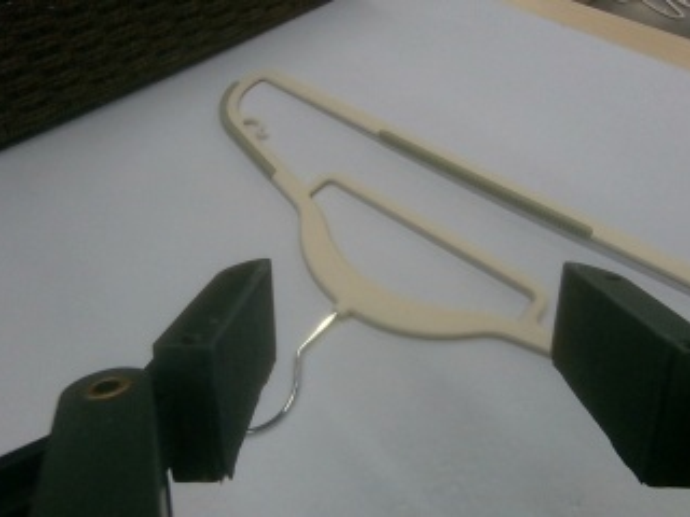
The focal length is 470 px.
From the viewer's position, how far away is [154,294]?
0.25 metres

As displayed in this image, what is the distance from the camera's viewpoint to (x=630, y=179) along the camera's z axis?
0.914ft

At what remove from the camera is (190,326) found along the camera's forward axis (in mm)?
75

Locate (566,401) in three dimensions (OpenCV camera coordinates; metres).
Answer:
(0.096, 0.062, 0.198)

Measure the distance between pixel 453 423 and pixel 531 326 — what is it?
0.201ft

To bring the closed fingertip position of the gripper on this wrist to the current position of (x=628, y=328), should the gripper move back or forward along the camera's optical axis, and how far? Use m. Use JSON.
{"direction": "back", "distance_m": 0.036}

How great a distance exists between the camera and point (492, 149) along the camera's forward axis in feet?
1.00

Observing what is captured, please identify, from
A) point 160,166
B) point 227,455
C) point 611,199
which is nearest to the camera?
point 227,455

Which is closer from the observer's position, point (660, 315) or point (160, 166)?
point (660, 315)

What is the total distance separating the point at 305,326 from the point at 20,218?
0.652 ft

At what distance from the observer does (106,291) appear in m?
0.26

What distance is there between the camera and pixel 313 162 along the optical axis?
31.0 cm

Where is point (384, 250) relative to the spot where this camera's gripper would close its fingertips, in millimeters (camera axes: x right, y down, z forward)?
(7, -11, 147)

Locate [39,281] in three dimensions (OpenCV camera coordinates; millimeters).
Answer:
(-166, 12, 265)

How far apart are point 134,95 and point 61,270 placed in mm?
170

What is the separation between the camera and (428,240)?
260 millimetres

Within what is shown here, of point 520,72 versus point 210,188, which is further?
point 520,72

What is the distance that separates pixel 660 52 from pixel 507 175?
249 mm

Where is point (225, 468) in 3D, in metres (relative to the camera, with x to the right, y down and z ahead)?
(-0.018, 0.032, 0.073)

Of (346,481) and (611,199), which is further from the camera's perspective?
(611,199)

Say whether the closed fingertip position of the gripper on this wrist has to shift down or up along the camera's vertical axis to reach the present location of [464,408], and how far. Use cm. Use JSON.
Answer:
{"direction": "down", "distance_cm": 5.8}

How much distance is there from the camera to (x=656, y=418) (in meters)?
0.07

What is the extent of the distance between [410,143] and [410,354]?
15.5 centimetres

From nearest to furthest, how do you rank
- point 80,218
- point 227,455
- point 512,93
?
1. point 227,455
2. point 80,218
3. point 512,93

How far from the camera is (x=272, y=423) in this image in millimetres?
204

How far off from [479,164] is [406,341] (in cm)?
13.7

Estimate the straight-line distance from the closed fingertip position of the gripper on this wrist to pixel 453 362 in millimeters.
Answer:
116
